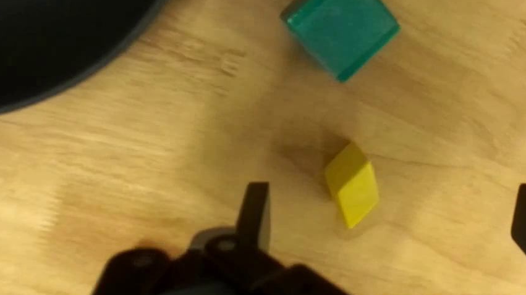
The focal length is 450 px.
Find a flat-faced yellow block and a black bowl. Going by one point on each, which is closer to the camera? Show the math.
Flat-faced yellow block: at (350, 177), depth ~ 20.7 cm
Black bowl: at (37, 4), depth ~ 16.3 cm
Compare the depths: 16.3 < 20.7
Closer: black bowl
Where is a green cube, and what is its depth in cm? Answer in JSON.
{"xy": [342, 23], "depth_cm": 17.4}
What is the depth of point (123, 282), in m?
0.098
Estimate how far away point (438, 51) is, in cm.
21.2
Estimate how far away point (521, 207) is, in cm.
15.6
